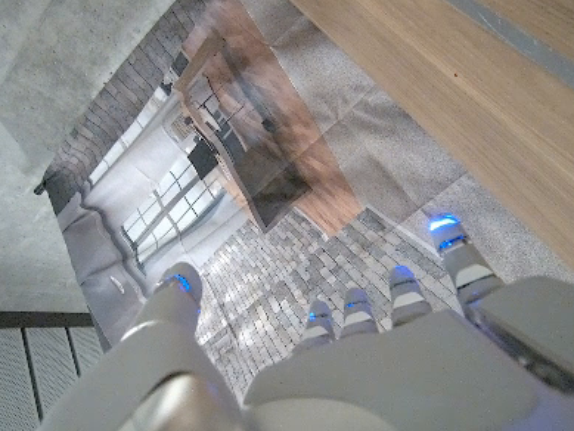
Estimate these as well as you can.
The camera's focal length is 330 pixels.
Please report the distance between the lens and the brick-patterned backdrop at (281, 251). Answer in centimetres. Digits only.
62.3
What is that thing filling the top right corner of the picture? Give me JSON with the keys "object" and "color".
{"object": "flat surface with wood grain", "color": "light brown"}
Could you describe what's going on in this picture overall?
A grey robotic hand with glowing blue lights near its fingertips reaches into view from the bottom. Behind it is a creased printed sheet showing paving, a window and a brownish-orange area, seen at a tilt. A wood-grained surface runs along the upper right, and plain grey concrete shows at the upper left.
Depth reading at the spot at pixel (328, 43)? Answer in centimetres. Digits only.
67.1
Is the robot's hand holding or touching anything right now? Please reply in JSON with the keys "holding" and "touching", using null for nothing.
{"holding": null, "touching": null}
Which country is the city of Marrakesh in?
Marrakesh is in Morocco.
